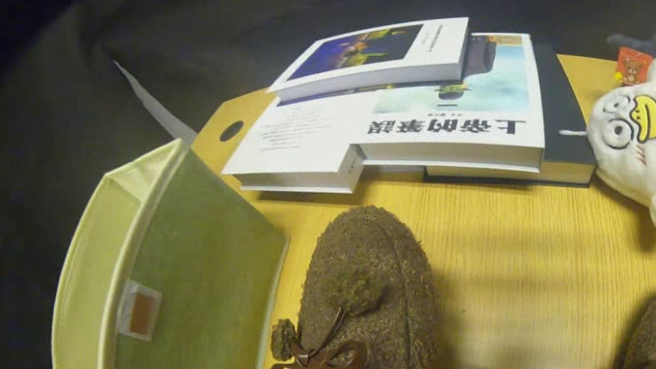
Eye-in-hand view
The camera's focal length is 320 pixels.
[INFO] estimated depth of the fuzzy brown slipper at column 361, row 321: 4.6 inches
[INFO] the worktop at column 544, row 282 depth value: 7.6 inches
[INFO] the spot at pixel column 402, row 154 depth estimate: 10.7 inches
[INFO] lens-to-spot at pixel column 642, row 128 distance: 6.0 inches
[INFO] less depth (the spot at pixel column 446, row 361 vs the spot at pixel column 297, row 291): the spot at pixel column 446, row 361
